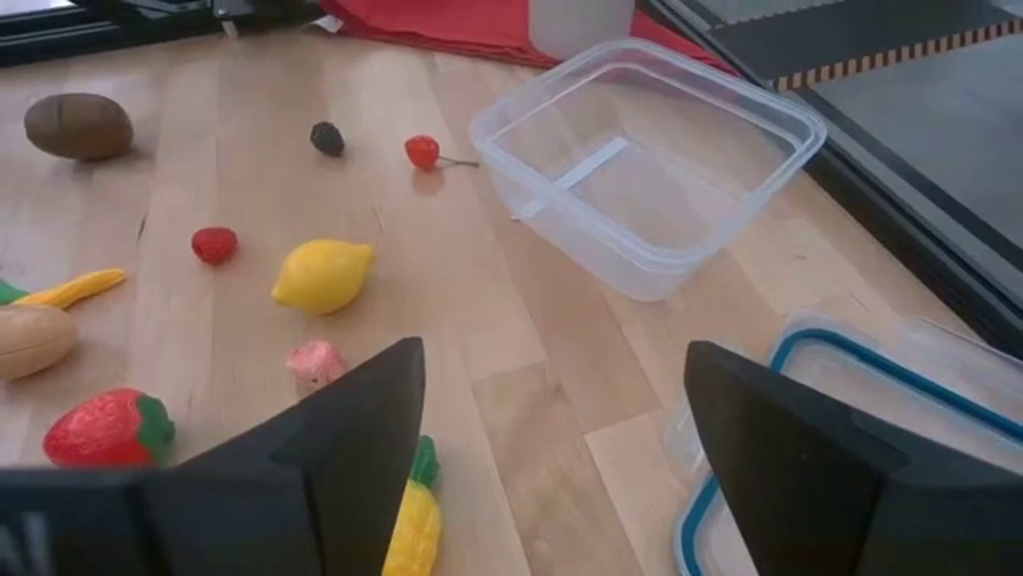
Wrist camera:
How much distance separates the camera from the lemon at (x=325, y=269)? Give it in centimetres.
approx. 29.8cm
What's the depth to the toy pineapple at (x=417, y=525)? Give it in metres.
approx. 0.212m
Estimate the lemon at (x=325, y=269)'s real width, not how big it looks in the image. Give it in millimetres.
approx. 46mm
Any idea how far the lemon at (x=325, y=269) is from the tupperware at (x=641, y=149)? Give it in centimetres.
approx. 25.9cm
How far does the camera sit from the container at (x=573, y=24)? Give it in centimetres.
approx. 46.1cm
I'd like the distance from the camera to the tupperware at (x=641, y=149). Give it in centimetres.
approx. 41.2cm
